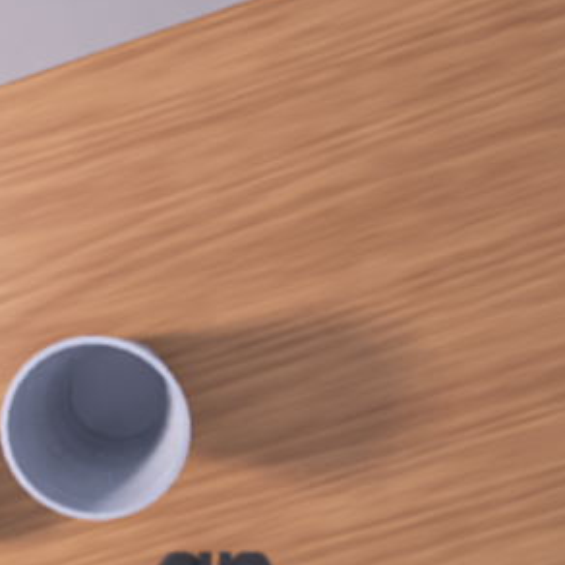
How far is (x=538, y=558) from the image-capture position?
1.233ft

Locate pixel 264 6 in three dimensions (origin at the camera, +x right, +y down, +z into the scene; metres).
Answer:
(-0.012, -0.146, 0.337)

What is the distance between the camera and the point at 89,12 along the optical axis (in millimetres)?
906

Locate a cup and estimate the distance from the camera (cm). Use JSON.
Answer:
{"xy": [95, 426], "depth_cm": 33.4}

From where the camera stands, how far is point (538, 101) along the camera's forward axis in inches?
14.14

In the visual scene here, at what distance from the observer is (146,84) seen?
33.2 centimetres

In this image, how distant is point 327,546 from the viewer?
359 millimetres

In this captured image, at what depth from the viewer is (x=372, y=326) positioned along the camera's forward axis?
0.355m

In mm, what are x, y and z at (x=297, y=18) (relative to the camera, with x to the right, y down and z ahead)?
(6, -140, 340)

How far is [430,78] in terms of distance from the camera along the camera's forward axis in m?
0.351

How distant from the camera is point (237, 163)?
34.0cm
